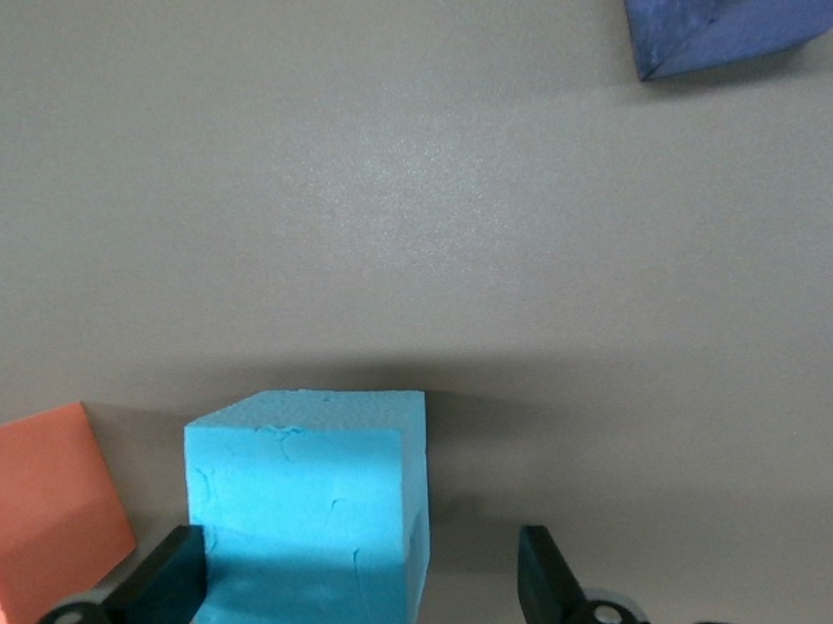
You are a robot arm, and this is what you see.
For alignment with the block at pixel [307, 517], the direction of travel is left.
